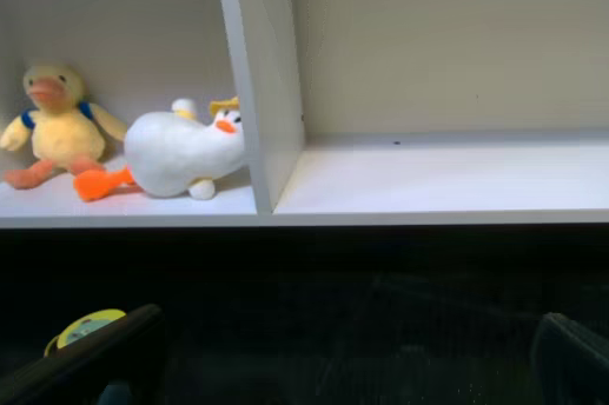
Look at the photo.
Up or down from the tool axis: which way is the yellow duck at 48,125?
down
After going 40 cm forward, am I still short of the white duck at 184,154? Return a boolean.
false
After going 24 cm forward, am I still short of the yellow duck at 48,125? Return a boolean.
true
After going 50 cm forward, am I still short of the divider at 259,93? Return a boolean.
false
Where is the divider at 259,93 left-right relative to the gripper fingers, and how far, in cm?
7 cm left
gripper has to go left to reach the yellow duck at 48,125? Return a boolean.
true
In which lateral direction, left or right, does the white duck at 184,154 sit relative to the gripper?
left
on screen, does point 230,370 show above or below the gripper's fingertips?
below
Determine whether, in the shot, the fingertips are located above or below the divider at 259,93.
below
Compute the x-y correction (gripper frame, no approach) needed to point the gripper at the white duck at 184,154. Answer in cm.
14 cm left; 5 cm down
